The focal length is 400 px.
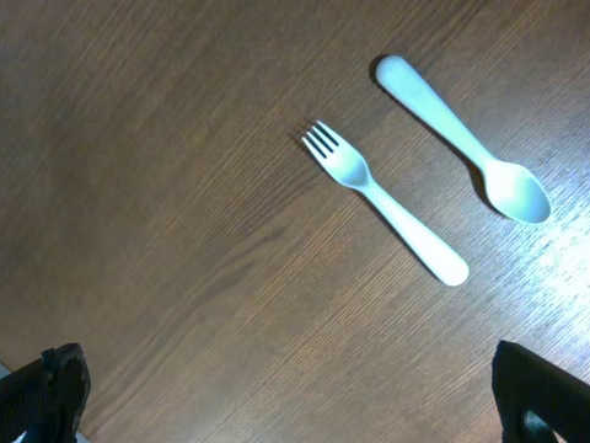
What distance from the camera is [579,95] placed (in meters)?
0.28

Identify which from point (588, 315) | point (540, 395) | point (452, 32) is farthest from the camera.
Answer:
point (588, 315)

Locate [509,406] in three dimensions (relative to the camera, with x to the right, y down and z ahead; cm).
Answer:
(4.8, 4.1, 9.0)

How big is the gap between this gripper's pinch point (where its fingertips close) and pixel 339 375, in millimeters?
250

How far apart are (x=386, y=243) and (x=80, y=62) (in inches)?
10.66

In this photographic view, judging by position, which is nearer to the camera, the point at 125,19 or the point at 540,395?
the point at 540,395

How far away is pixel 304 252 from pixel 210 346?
11.1cm

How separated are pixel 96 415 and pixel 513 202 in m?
0.38

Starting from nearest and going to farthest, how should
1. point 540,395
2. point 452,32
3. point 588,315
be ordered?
1. point 540,395
2. point 452,32
3. point 588,315

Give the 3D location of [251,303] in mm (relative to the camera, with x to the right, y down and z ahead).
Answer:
(-35, 65, 319)

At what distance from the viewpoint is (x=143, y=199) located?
310 millimetres

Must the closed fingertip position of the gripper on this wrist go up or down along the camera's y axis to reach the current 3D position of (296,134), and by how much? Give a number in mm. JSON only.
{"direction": "up", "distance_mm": 99}

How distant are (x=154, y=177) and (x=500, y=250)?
0.27 meters

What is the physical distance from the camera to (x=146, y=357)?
0.33 metres

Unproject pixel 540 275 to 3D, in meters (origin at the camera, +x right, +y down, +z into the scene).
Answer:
(0.184, 0.040, 0.305)

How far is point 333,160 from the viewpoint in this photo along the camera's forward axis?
29.3 cm

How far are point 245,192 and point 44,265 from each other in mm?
180

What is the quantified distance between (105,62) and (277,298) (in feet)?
0.73

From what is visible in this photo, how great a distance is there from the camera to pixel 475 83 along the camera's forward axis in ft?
0.94

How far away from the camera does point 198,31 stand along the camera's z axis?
0.29 metres

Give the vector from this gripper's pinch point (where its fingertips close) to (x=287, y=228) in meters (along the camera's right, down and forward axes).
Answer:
(-0.003, -0.029, 0.213)

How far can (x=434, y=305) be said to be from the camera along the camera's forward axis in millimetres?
312

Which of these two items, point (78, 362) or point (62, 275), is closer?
point (78, 362)

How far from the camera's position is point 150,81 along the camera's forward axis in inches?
11.63

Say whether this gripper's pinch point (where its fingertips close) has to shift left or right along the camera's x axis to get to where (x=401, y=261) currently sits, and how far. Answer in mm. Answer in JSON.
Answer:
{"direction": "right", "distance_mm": 85}

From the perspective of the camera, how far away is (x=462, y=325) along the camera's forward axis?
314mm

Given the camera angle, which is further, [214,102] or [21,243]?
[21,243]
